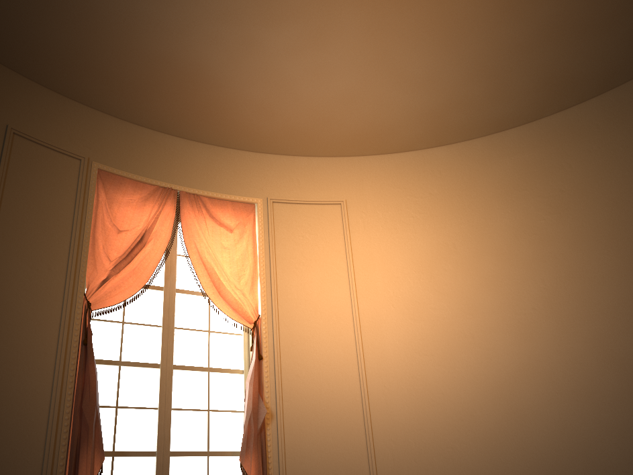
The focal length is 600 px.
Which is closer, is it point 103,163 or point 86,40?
point 86,40

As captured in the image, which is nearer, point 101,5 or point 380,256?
point 101,5

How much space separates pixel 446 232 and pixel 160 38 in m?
2.72

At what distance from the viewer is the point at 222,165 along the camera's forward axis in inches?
207

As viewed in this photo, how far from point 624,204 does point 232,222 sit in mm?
3164

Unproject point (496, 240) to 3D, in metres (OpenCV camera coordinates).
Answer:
(1.52, 0.03, 4.98)

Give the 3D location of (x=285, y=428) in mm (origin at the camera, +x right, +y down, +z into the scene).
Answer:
(-225, 1388, 4292)

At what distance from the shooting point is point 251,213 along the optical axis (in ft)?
16.9

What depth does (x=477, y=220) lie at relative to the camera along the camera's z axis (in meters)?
5.11

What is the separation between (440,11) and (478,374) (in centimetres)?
268

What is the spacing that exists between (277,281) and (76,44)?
7.37 feet

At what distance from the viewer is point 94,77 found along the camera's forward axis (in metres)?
4.54

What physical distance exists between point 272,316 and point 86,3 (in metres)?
2.52

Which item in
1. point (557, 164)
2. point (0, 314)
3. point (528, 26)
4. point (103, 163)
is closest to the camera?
point (0, 314)

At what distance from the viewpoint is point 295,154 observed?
18.1 feet

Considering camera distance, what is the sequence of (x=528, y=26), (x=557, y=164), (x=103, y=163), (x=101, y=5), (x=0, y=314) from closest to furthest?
(x=0, y=314) → (x=101, y=5) → (x=528, y=26) → (x=103, y=163) → (x=557, y=164)

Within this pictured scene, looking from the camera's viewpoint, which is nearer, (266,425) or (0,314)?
(0,314)

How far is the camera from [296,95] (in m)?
4.84

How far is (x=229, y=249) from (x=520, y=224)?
244cm

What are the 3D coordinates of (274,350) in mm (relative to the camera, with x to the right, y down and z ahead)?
(-318, 863, 4541)

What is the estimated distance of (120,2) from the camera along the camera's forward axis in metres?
3.99

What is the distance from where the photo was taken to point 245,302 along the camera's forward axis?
4.70 meters

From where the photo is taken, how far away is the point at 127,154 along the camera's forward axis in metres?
4.84
